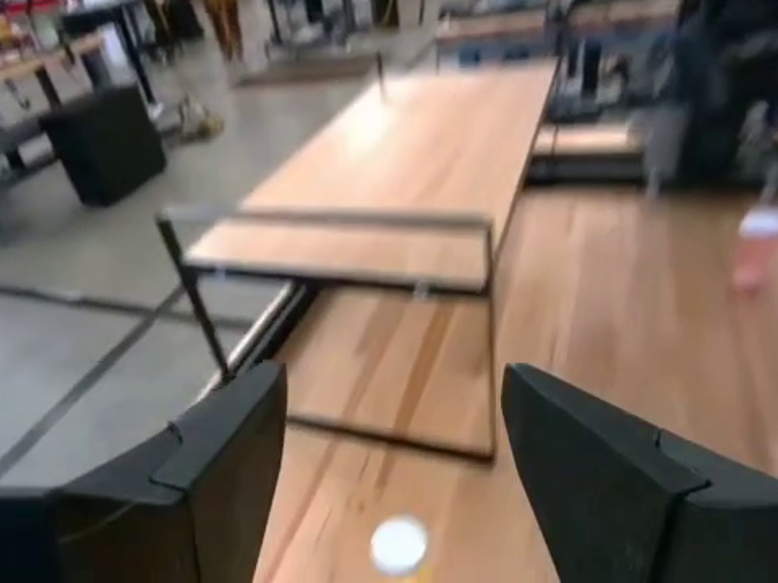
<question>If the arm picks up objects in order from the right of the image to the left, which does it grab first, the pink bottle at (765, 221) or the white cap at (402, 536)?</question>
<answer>the pink bottle</answer>
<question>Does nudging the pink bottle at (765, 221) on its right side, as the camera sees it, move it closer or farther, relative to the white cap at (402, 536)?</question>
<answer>closer</answer>
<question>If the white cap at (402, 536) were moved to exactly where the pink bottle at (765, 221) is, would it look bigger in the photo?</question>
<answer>no</answer>
